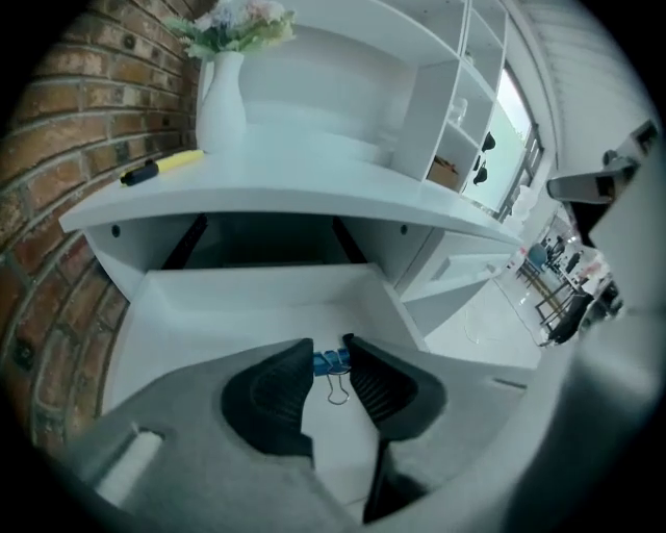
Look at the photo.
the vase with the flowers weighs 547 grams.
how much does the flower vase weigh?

the flower vase weighs 547 grams.

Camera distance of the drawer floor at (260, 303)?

22.1 cm

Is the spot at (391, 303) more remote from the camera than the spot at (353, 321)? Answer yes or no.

No

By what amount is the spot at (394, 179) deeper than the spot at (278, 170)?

13.9 cm

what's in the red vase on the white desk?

the vase is actually white, and it has flowers in it.

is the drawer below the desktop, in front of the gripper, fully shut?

no, it's pulled open

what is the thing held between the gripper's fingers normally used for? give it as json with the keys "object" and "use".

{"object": "binder clip", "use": "holding sheets of paper together"}

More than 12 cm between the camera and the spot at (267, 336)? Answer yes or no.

Yes

